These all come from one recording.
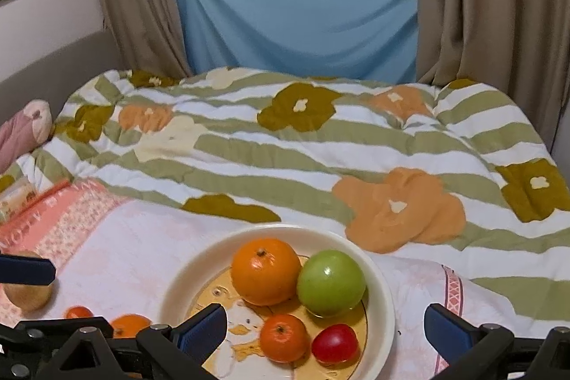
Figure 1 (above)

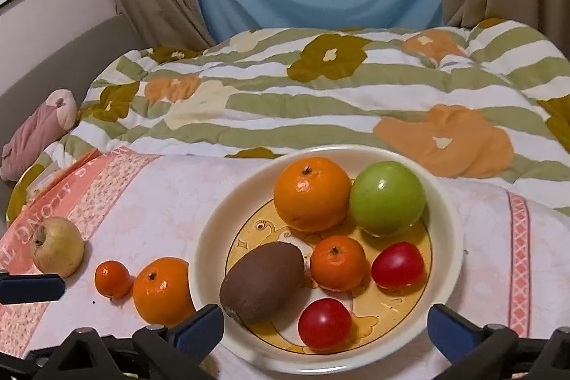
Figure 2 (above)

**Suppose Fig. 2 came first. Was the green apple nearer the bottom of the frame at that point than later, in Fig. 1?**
no

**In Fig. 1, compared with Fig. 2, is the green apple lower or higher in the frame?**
lower

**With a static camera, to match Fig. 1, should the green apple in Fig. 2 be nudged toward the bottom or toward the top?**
toward the bottom

